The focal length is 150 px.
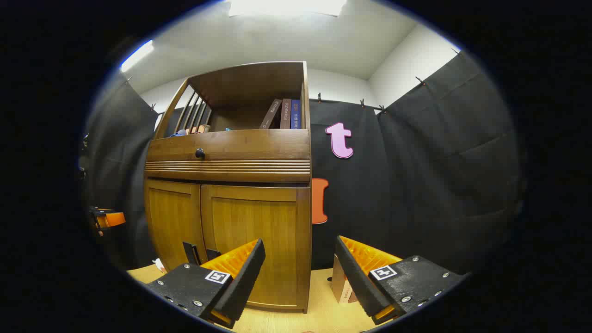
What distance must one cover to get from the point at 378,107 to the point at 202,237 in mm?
1645

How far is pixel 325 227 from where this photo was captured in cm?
87.8

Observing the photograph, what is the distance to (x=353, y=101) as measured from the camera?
118.3 centimetres

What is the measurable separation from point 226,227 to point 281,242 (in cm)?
14.7

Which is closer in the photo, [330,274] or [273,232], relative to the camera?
[273,232]

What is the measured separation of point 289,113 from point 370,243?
108.0 cm

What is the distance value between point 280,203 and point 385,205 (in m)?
0.923

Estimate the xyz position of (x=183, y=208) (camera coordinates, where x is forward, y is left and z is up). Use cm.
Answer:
(32.9, 33.6, -12.9)

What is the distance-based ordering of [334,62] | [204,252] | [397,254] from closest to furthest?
[204,252] → [397,254] → [334,62]

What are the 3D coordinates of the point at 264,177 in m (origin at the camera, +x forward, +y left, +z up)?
(0.340, 0.075, -0.021)

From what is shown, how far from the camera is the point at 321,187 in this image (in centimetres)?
92.2

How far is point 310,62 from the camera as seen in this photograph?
1891 mm

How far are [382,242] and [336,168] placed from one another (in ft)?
2.416

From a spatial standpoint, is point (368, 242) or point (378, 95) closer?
point (368, 242)

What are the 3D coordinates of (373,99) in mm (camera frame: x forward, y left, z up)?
(1968, -1282, 1338)

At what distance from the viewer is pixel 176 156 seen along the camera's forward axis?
13.51 inches

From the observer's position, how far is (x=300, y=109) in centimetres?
66.0

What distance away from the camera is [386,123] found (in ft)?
3.536

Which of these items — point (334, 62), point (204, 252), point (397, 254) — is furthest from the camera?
point (334, 62)

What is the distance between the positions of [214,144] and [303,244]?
0.381 meters

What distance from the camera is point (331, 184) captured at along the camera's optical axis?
3.088 ft

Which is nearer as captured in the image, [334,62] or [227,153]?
[227,153]

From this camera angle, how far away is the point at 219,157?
35.0 centimetres
